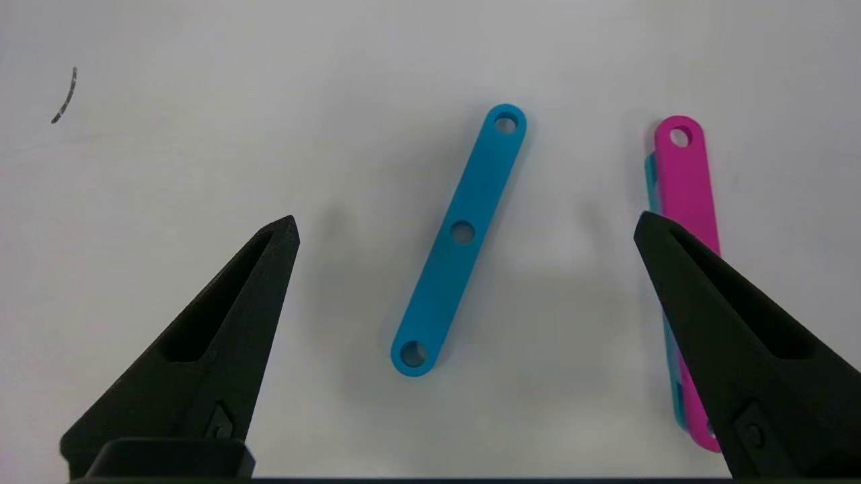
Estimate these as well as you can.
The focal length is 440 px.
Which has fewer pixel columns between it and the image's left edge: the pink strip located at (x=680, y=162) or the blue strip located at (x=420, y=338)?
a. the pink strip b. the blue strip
b
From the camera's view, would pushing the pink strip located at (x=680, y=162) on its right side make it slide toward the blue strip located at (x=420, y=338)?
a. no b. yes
b
